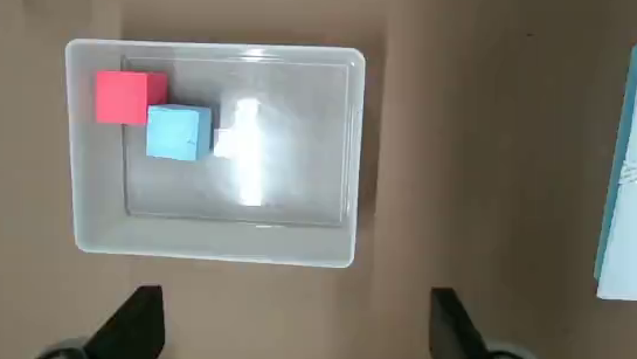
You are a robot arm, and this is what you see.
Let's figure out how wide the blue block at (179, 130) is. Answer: 7 cm
